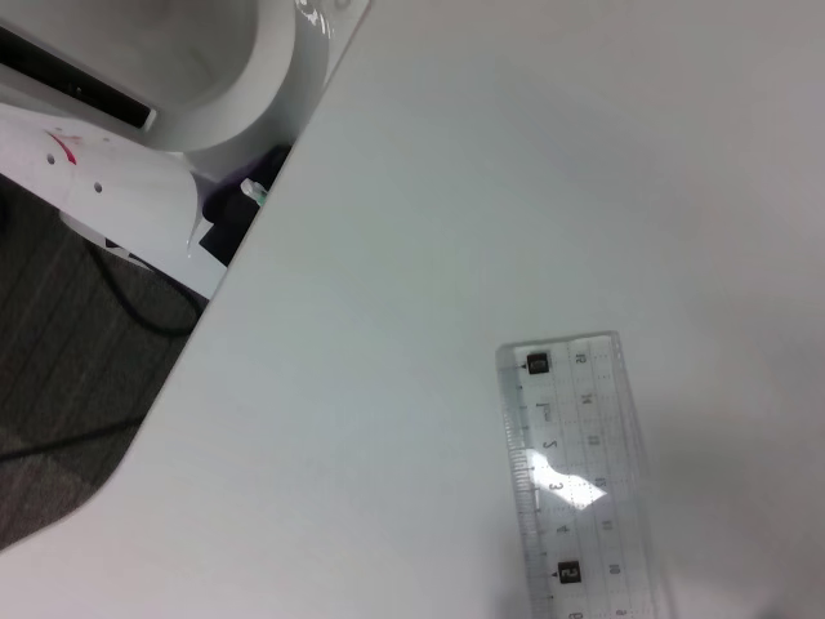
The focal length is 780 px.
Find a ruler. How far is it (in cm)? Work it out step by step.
Location: (574, 445)
Opposite edges: (515, 491), (639, 474)
Size in pixels = √((639 - 515)² + (491 - 474)²) = 125 px
Actual size ≈ 3.0 cm
Depth = focal length · actual size / size in pixels = 780 · 3.0 / 125 = 18.7 cm
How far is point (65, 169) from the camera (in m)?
0.788
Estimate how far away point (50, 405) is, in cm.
114.6
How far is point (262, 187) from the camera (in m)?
0.658
